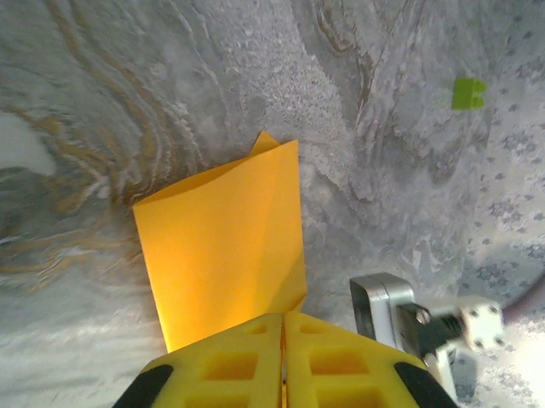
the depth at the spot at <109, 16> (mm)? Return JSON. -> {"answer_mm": 106}
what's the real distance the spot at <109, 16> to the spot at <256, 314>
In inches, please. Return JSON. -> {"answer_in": 5.8}
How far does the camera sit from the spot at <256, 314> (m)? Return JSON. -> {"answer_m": 0.181}
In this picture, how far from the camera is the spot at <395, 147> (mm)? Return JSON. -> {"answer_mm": 276}
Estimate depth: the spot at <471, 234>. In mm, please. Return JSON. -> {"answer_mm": 594}
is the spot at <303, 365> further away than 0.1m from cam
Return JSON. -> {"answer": false}
